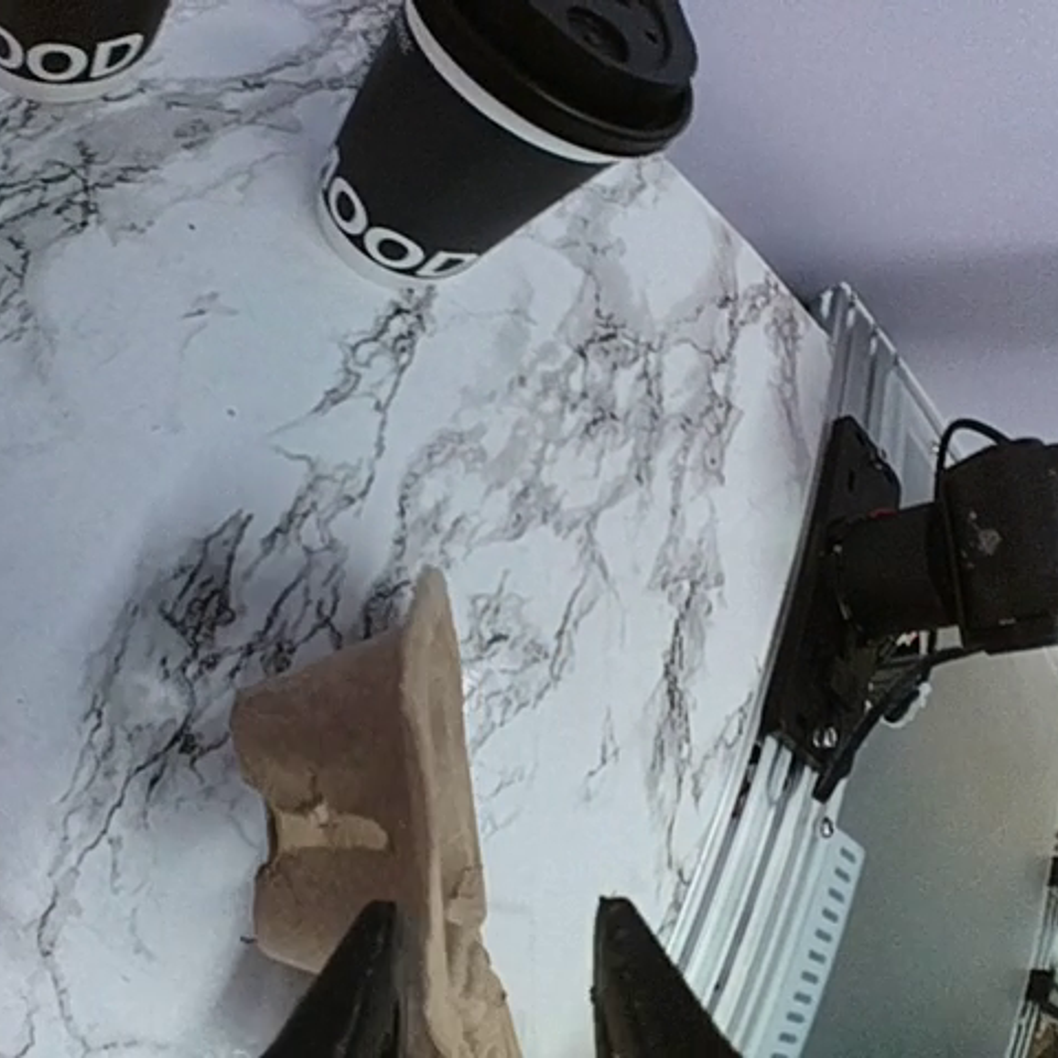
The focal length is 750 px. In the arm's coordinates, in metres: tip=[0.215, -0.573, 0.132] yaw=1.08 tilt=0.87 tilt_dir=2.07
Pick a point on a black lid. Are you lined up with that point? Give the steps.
Black lid: pixel (598, 71)
Going straight down, the gripper lands at: (425, 902)
Error right in the picture ≈ 0.028 m
Error up in the picture ≈ 0.172 m
Picture right, in the arm's axes = (cos(yaw), sin(yaw)) = (cos(1.08), sin(1.08)) = (0.471, 0.882)
Picture up, in the arm's axes = (-sin(yaw), cos(yaw)) = (-0.882, 0.471)
Move = error right * picture right + error up * picture up = 0.028 * (0.471, 0.882) + 0.172 * (-0.882, 0.471) = (-0.139, 0.106) m
New position = tip + move = (0.215, -0.573) + (-0.139, 0.106) = (0.076, -0.467) m
Length of the move = sqrt((-0.139)^2 + 0.106^2) = 0.175 m
Lined up (within 0.02 m)? 0.175 >= 0.02, so no
